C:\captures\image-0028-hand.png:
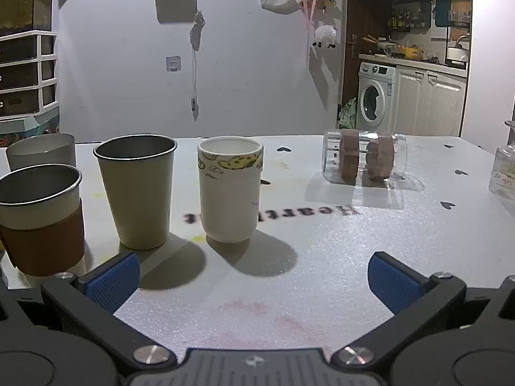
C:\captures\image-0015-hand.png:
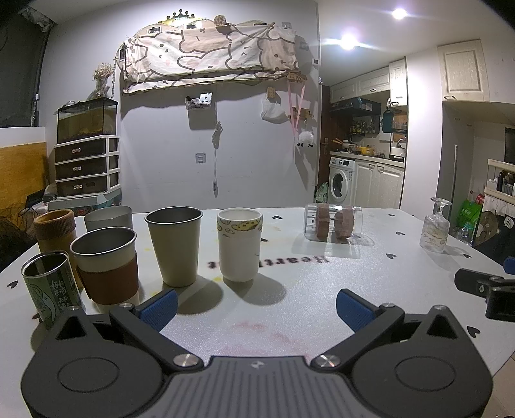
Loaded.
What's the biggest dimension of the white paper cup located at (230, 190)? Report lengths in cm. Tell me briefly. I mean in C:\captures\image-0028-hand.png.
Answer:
Around 10.8 centimetres, longest side.
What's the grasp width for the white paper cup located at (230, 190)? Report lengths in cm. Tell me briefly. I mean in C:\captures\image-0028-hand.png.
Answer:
Around 5.7 centimetres, I'd say.
